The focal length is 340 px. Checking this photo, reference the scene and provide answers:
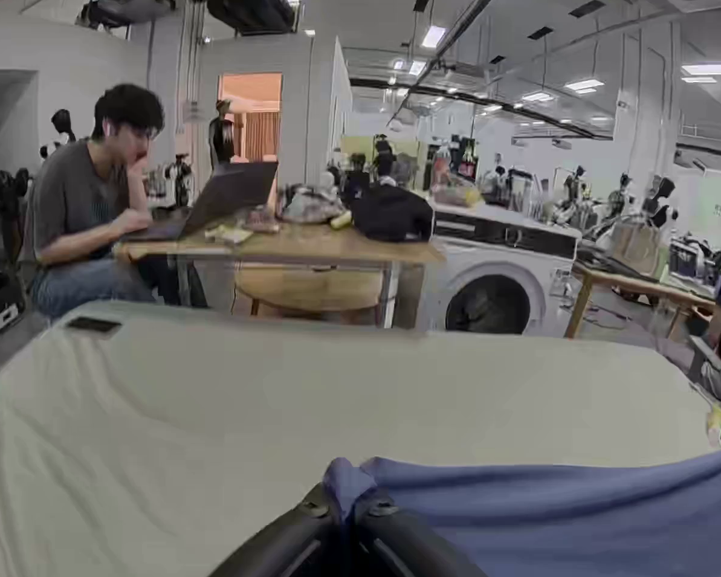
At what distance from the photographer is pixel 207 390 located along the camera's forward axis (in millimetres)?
577

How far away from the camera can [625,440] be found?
1.757ft

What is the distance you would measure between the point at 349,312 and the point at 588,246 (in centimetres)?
109.3

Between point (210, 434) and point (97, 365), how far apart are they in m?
0.342

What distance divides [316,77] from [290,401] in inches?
234.24

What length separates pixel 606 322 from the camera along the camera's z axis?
269.6 centimetres

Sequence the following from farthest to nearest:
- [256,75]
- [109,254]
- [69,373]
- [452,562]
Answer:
[256,75] → [109,254] → [69,373] → [452,562]

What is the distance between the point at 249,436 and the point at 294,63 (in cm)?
613.0

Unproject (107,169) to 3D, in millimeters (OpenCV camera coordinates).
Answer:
(-853, -442, 939)

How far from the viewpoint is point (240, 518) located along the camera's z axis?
351 millimetres

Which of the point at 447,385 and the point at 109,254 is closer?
the point at 447,385

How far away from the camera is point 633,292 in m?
1.162

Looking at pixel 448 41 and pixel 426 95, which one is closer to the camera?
pixel 448 41

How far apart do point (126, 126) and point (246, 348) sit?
2.770ft

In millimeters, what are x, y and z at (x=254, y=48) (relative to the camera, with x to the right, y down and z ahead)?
(-1708, -4169, 4829)

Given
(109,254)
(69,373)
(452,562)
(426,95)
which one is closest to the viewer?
(452,562)

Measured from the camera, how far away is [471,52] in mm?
6279

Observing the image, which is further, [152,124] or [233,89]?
[233,89]

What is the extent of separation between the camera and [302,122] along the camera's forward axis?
5420 millimetres

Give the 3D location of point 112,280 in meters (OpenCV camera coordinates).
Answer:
(-0.747, -0.048, 0.866)

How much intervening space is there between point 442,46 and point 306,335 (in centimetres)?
771.6

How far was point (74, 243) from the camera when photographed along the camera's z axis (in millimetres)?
839

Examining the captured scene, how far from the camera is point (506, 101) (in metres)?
6.794
